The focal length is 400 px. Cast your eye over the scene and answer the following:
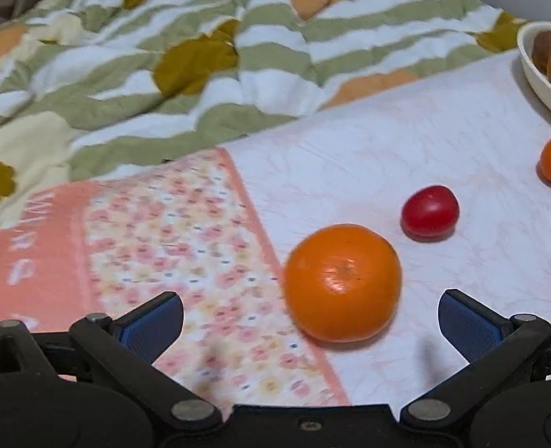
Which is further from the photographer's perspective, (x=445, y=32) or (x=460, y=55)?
(x=445, y=32)

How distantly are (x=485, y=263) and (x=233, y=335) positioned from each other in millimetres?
150

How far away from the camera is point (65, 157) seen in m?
0.541

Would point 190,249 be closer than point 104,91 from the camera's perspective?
Yes

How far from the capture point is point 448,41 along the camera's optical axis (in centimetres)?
58.2

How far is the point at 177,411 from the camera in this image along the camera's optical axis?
0.064m

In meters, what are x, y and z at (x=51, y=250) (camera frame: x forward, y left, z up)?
(0.231, 0.145, -0.019)

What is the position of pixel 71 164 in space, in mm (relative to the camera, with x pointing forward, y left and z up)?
(533, 302, 83)

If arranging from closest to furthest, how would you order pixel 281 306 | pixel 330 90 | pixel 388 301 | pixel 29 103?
pixel 388 301, pixel 281 306, pixel 330 90, pixel 29 103

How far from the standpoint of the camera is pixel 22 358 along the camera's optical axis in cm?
7.7

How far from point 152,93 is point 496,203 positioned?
0.531m

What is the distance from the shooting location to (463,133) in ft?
0.898

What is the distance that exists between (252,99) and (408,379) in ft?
1.410

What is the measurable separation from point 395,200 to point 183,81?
1.565ft

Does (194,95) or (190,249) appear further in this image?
(194,95)

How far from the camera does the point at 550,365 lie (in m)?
0.082

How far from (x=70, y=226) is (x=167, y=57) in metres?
0.493

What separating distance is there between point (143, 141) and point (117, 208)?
1.058ft

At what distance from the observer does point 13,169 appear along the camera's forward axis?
51.1 centimetres

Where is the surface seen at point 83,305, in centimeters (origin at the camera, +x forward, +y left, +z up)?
(21.3, 11.3, -4.8)

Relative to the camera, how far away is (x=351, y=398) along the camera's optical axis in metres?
0.180

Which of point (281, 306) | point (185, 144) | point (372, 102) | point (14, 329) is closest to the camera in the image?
point (14, 329)

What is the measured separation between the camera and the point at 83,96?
0.596m
